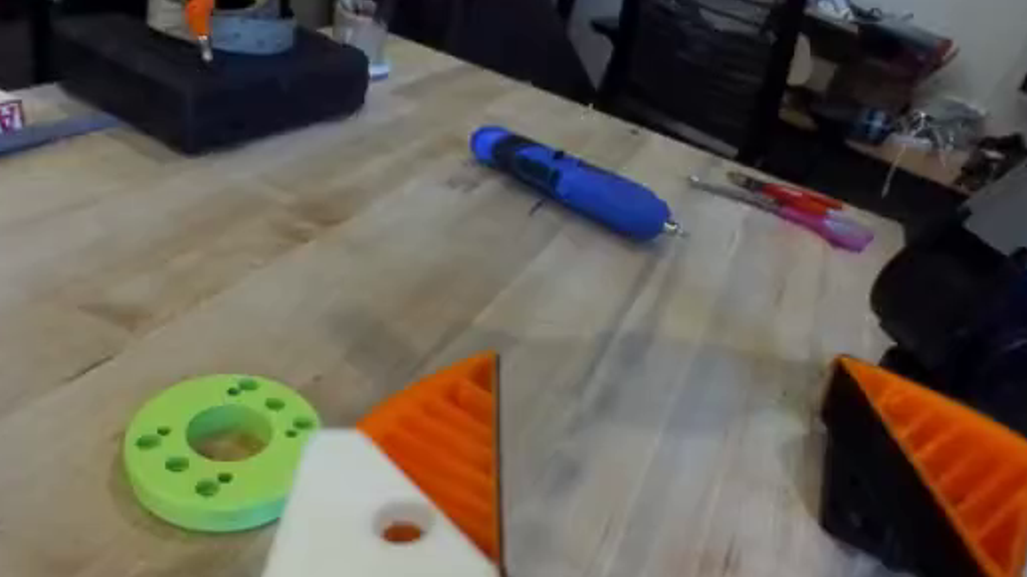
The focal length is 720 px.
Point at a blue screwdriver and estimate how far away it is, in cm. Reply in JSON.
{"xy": [572, 182], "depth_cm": 65.9}
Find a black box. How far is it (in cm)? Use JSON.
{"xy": [213, 76], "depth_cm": 58.1}
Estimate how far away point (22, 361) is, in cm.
37.4
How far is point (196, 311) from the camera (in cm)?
43.9
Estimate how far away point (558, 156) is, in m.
0.676
